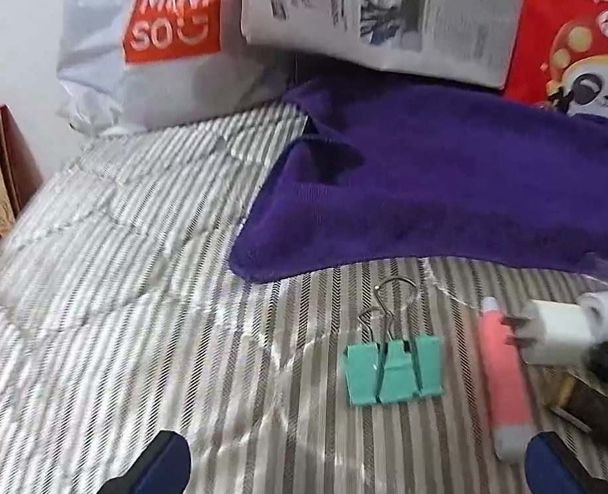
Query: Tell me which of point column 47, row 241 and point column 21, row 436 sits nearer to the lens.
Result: point column 21, row 436
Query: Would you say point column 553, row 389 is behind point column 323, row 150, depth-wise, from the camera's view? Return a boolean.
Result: False
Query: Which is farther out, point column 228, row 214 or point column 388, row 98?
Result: point column 388, row 98
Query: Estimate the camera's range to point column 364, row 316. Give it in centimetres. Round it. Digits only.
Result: 20
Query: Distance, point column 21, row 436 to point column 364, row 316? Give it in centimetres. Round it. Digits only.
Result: 19
